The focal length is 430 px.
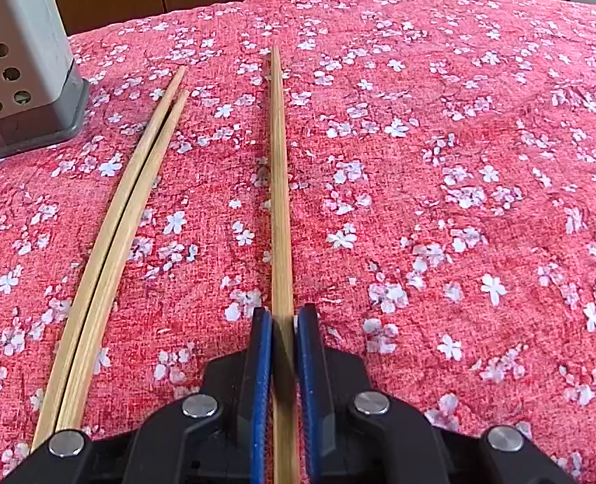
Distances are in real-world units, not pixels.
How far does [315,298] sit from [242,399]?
0.210 ft

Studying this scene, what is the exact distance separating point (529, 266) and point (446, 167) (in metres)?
0.057

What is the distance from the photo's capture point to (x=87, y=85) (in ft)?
0.745

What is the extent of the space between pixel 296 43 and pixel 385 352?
198mm

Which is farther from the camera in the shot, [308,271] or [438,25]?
[438,25]

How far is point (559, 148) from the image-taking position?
7.19 inches

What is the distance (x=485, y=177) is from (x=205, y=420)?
0.493ft

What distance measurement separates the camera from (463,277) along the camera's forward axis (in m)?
0.141

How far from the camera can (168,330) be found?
0.442 ft

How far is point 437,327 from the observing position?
130 millimetres

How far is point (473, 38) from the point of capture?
252 mm

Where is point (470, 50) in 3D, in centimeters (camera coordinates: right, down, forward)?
(11.0, -11.9, 24.0)

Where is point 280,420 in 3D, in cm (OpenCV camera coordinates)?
(-0.4, 4.9, 11.1)

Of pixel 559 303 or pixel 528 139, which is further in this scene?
pixel 528 139

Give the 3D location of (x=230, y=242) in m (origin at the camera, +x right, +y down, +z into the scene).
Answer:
(-0.024, 0.000, 0.156)

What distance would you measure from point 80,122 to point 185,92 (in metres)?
0.061

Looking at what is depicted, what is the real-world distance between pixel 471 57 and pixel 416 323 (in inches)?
7.29

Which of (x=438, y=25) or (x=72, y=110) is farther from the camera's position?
(x=438, y=25)

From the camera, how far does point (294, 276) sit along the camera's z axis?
0.478 feet

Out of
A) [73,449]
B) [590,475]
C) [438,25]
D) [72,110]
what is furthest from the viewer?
[438,25]

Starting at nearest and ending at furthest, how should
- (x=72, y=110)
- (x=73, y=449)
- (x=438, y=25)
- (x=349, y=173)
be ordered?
(x=73, y=449)
(x=349, y=173)
(x=72, y=110)
(x=438, y=25)

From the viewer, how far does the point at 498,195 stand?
0.539 ft

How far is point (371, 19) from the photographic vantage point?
266mm
